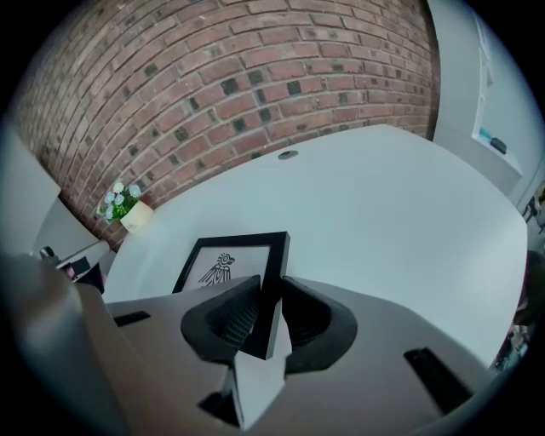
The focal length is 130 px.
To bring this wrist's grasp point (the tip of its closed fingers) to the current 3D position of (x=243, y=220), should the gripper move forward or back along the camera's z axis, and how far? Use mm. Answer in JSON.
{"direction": "forward", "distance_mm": 111}

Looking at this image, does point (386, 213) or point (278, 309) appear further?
point (386, 213)

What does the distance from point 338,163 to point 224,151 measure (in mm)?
340

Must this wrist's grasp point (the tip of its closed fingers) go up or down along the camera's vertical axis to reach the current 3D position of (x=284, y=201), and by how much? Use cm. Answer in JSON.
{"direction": "up", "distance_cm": 7.9}

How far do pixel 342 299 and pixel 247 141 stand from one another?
17.43 inches

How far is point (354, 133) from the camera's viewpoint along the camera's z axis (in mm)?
346

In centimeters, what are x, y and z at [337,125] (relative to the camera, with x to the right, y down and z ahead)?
(23.6, -33.4, 38.6)

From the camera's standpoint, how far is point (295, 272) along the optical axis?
0.448 feet

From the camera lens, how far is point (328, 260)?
5.29 inches

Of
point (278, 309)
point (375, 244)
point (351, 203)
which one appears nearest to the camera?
point (278, 309)

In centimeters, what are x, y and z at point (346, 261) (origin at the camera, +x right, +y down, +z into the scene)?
(8.0, 5.0, 12.6)

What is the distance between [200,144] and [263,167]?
8.75 inches

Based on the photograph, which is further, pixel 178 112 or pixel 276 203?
pixel 178 112

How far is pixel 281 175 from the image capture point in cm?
27.7

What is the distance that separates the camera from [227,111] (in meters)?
0.301

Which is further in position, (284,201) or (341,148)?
(341,148)

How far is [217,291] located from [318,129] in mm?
511

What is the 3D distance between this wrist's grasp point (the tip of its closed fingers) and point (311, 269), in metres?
0.056

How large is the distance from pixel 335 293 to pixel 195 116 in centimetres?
48.1

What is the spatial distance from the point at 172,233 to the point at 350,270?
0.355m

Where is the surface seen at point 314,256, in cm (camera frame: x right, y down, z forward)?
(4.8, 4.7, 14.2)

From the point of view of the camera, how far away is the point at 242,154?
39.9cm

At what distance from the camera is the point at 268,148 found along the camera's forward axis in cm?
40.6

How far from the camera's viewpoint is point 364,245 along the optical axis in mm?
130

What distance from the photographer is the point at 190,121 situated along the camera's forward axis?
28.8cm

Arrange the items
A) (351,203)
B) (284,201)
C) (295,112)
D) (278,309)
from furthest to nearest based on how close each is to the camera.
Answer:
(295,112), (284,201), (351,203), (278,309)

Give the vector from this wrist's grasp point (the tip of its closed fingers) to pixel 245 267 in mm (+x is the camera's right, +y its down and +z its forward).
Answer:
(-21, -2, 16)
